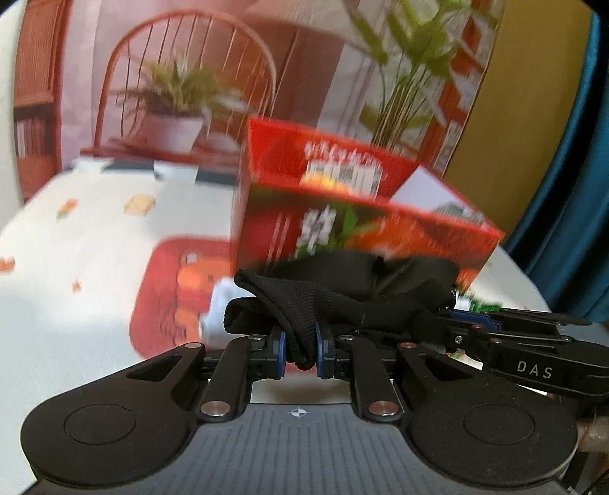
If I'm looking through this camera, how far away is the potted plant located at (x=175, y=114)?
around 21.3 in
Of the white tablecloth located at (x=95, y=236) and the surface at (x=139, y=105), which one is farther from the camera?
the surface at (x=139, y=105)
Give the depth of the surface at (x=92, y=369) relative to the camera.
around 6.5 in
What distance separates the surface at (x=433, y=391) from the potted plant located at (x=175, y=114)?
around 26.6 in
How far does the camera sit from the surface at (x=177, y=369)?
around 2.9 in
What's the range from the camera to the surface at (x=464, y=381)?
around 2.5 in
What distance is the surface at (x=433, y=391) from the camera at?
around 2.4 in
